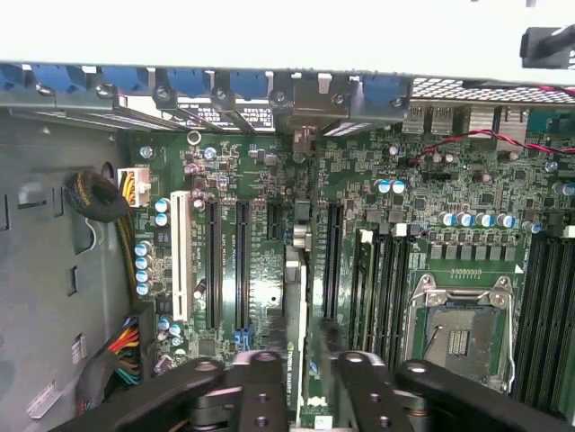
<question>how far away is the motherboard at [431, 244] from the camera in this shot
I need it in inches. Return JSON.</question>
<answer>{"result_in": 9.6}</answer>
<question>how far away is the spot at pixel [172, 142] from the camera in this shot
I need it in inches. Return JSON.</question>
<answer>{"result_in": 9.0}</answer>
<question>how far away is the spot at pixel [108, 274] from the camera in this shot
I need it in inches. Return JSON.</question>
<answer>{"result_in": 8.7}</answer>
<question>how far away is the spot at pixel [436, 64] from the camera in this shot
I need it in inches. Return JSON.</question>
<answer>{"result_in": 3.2}</answer>
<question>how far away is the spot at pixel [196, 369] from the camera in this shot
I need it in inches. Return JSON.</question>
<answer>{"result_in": 3.8}</answer>
